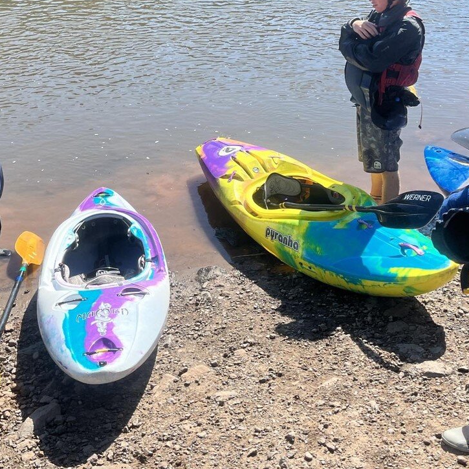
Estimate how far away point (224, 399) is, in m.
3.161
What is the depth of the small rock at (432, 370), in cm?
318.9
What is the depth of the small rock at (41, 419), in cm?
308.2
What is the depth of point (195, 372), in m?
3.361
